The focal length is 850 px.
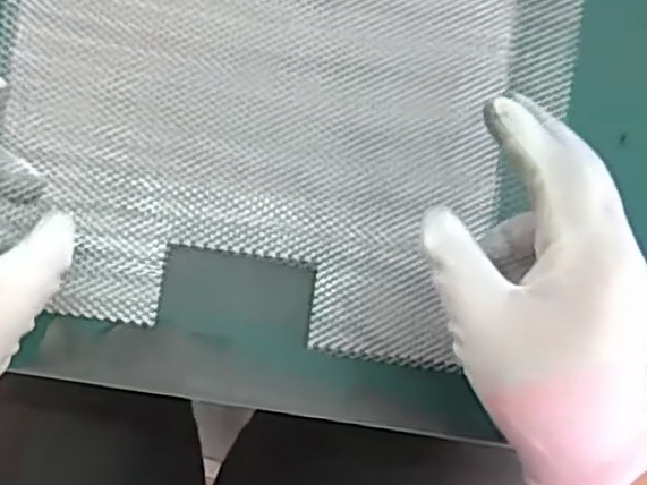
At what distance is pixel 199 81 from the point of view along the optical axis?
0.394 m

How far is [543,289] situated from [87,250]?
0.670 ft

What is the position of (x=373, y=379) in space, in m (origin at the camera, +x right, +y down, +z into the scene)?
(0.023, 0.067, 0.419)

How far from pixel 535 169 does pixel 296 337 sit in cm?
14.3

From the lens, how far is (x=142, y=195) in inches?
15.53

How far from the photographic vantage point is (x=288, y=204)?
1.356ft

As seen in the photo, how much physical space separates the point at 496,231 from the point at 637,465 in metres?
0.113

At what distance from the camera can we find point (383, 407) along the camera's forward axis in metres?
0.419

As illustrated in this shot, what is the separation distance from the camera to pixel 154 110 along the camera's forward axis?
0.389 m

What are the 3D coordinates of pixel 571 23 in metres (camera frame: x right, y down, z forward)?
(0.108, -0.097, 0.388)

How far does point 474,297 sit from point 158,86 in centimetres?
17.0

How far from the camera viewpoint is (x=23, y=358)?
1.303 ft

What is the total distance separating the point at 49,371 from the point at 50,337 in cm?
1.7

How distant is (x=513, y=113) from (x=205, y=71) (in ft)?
0.460

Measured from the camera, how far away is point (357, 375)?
1.379 ft

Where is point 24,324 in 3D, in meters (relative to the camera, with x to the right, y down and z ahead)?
(-0.118, 0.032, 0.323)

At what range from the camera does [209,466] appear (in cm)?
67.7

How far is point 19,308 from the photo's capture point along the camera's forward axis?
1.050 feet
